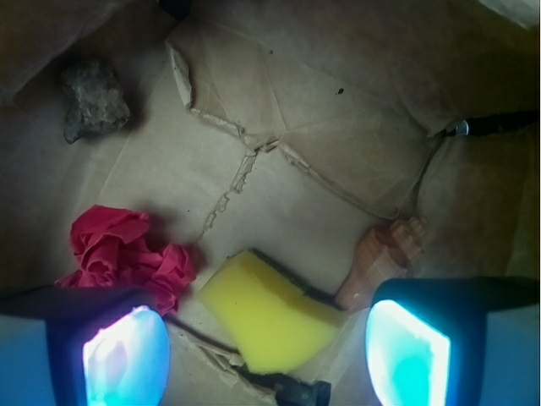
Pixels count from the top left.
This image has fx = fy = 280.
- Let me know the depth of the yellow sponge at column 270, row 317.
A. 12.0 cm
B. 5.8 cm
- A
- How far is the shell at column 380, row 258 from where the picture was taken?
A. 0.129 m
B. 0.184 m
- A
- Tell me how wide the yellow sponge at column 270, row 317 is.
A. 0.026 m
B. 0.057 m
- B
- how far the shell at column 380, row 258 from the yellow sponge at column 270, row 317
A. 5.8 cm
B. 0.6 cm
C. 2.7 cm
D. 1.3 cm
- A
